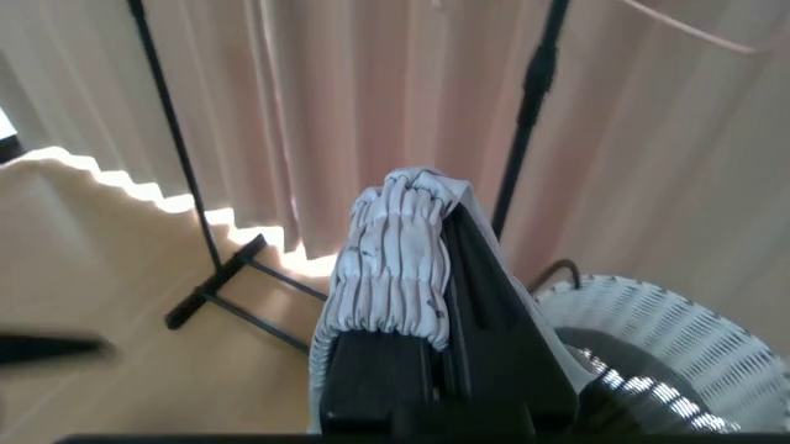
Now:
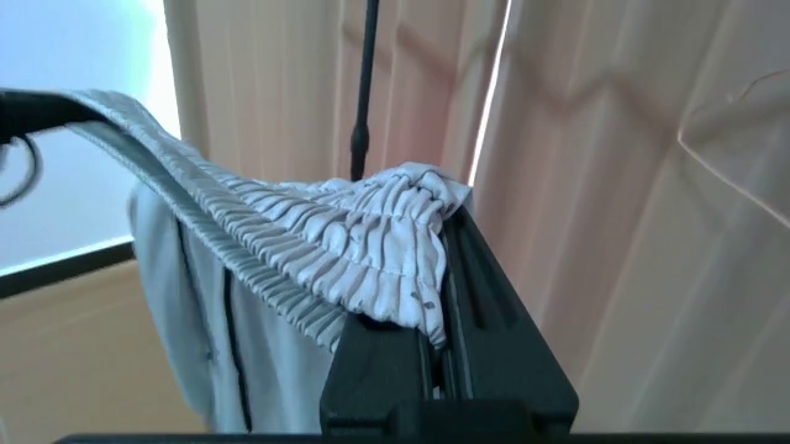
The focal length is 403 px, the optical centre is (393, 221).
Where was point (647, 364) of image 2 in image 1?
[432, 142]
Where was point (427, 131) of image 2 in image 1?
out of view
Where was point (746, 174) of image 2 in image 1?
out of view
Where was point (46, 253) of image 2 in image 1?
out of view
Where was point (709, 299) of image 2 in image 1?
[459, 72]
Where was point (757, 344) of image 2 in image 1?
[499, 105]
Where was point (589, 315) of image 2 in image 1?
[391, 114]
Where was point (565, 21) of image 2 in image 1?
out of view
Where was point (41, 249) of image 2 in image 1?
out of view
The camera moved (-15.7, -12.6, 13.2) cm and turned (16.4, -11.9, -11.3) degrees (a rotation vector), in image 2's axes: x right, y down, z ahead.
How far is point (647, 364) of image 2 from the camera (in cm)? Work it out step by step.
Same point in image 1: (432, 142)
Lens distortion: small
Without the rotation = (432, 142) rotated by (-16.4, 11.9, 11.3) degrees = (522, 275)
Disparity in x = 522 − 647 = -125 px
Pixels from centre = 522 − 393 = 129 px
Depth = (focal length × move right − pixels from centre × move ahead) / disparity = (403 × (-15.7) − 129 × 13.2) / (-125) = (-6327.1 − 1702.8) / (-125) = -8029.9 / (-125) = 64.2 cm
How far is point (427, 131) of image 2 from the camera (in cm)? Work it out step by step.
Same point in image 1: out of view, so can't triangulate
Depth by eye ≈ 84.6 cm
